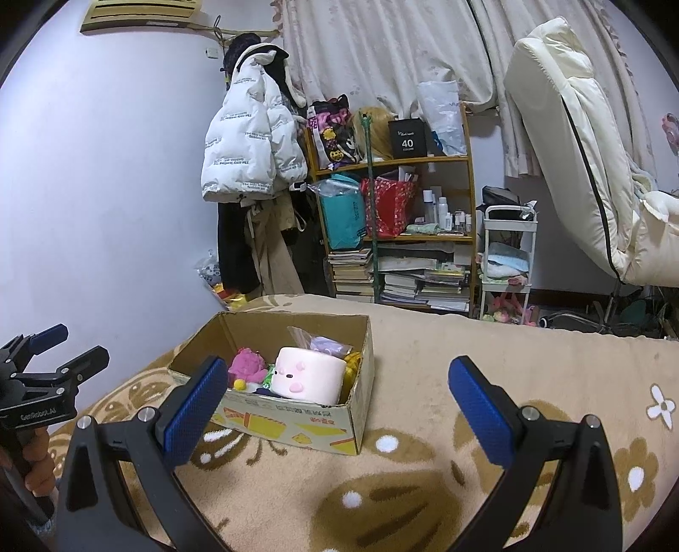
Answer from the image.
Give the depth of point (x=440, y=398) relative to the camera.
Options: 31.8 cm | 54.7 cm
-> 31.8 cm
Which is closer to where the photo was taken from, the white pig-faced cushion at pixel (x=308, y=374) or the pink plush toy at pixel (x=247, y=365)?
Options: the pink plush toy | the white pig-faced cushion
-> the white pig-faced cushion
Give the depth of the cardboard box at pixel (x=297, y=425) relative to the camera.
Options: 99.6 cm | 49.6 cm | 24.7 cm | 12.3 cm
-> 24.7 cm
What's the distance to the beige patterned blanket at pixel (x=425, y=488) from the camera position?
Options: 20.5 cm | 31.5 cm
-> 20.5 cm
